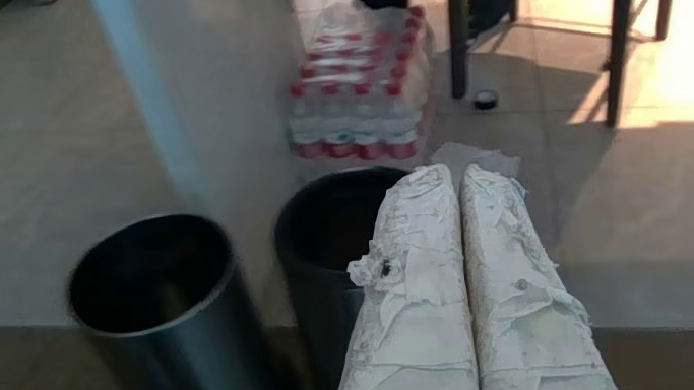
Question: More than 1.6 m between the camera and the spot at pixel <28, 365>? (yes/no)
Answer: no

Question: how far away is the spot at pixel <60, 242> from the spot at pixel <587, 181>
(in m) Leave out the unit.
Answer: 1.03

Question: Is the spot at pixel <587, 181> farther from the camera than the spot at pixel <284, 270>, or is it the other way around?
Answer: spot at pixel <587, 181>

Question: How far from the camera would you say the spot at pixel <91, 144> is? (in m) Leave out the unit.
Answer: 1.60

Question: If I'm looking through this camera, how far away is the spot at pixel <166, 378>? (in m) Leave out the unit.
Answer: 0.75

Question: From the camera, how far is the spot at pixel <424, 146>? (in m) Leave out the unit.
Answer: 1.33

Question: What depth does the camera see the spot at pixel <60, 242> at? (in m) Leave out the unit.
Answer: 1.33

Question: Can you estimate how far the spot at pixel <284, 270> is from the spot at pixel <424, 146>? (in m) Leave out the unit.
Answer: 0.64

